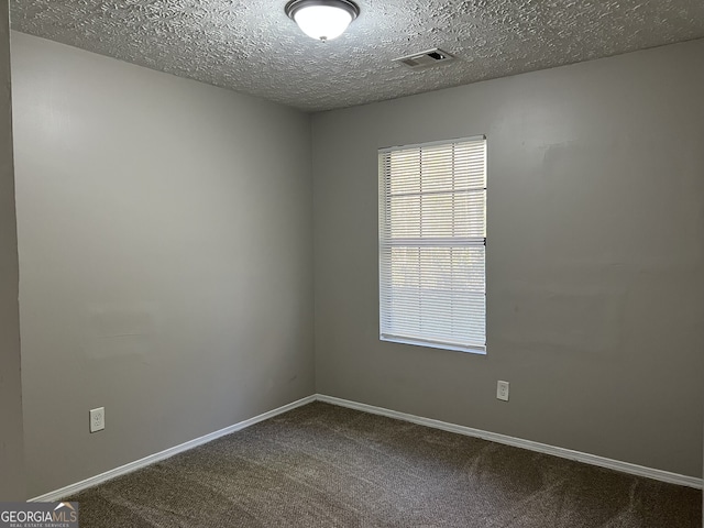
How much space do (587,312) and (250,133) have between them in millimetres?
2604

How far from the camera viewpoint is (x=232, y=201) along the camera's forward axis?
3783 mm

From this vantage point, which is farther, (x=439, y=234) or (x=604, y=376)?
(x=439, y=234)

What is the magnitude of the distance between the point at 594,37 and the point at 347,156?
78.3 inches

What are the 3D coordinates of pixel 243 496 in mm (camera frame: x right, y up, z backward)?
(-584, -1255, -2857)

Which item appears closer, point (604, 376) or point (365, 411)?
point (604, 376)

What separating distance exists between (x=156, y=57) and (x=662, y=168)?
2912mm

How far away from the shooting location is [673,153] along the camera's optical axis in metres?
2.89

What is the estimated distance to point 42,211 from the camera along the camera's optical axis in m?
2.75

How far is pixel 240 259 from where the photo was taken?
12.6 feet

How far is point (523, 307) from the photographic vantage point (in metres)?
3.44

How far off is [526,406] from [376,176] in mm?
1960

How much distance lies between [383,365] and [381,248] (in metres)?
0.91

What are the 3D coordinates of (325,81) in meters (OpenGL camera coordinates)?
(-0.18, 1.21, -3.51)

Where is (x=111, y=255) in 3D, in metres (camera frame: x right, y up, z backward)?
(-1.39, 0.05, -3.07)

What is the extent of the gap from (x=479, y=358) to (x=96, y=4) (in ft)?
9.79

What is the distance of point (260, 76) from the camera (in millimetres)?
3383

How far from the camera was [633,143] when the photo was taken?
3.01 metres

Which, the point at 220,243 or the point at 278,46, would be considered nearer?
the point at 278,46

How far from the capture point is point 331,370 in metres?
4.43

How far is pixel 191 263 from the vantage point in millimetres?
3520
